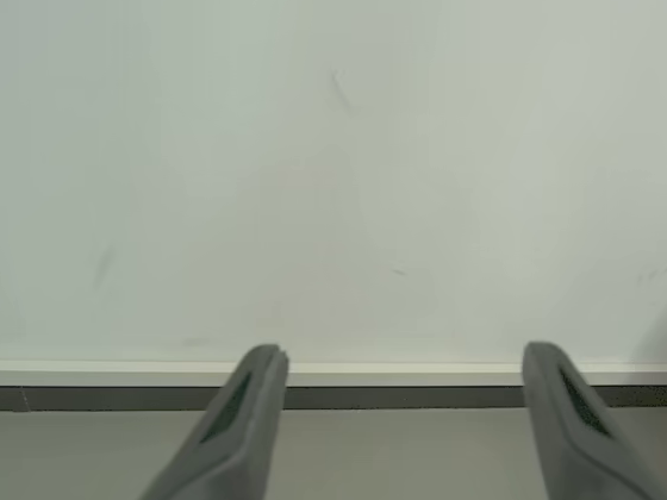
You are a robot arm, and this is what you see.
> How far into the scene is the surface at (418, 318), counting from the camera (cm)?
60.6 centimetres.
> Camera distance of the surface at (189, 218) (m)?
0.528 metres.
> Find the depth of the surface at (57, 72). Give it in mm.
457 millimetres.
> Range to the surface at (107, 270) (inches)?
21.7 inches.
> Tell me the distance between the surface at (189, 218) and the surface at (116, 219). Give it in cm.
6.2 centimetres.
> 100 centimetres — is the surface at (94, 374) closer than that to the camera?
Yes.
